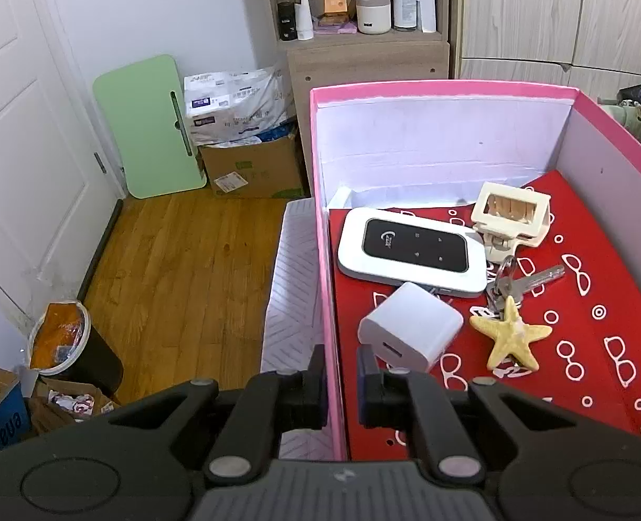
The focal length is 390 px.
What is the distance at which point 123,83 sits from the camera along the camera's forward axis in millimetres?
1243

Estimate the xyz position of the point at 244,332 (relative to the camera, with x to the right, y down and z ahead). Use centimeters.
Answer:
(-21.7, 20.2, 107.8)

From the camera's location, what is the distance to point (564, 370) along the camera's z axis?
184 millimetres

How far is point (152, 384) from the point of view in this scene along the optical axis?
3.268ft

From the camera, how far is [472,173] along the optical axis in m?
0.284

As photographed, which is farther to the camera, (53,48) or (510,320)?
(53,48)

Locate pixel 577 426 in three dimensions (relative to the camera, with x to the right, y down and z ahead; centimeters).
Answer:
(5.1, 3.3, 6.0)

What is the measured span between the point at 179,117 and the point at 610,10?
1531mm

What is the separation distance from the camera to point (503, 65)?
924 millimetres

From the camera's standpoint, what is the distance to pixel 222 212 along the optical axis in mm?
1441

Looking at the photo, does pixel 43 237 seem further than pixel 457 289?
Yes

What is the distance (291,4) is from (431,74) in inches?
17.45

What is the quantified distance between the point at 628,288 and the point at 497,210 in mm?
112

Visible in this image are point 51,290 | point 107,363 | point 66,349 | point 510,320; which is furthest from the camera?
point 51,290

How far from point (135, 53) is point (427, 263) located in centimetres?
144.8

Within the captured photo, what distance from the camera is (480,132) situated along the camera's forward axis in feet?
0.844

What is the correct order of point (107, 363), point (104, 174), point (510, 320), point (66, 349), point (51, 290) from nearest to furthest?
point (510, 320) < point (66, 349) < point (107, 363) < point (51, 290) < point (104, 174)

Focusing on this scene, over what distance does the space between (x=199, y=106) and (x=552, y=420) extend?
1252 millimetres

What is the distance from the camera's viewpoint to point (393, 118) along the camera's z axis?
0.822 ft

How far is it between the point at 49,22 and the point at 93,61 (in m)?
0.266

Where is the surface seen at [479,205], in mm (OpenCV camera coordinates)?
(111, -39, 256)

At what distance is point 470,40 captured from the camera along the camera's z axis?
88.0cm

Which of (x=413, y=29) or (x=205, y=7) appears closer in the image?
(x=413, y=29)
